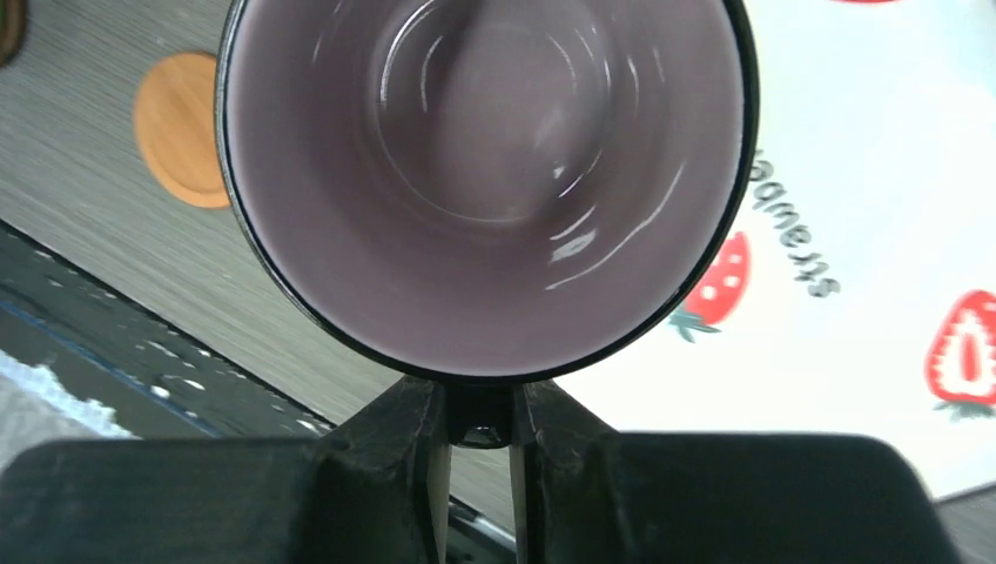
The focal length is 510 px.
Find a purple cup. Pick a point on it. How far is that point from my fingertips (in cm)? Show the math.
Where the fingertips would meet: pixel (481, 350), depth ≈ 14.9 cm
Purple cup: pixel (448, 187), depth ≈ 16.5 cm
Ahead = object depth - fingertip depth = 16.5 - 14.9 = 1.6 cm
Right of the fingertips ≈ -1.1 cm
Down from the fingertips ≈ -5.1 cm
Distance = √(ahead² + right² + down²) = √(1.6² + (-1.1)² + (-5.1)²) = 5.5 cm
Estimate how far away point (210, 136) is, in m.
0.300
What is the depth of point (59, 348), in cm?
38.4
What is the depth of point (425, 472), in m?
0.097
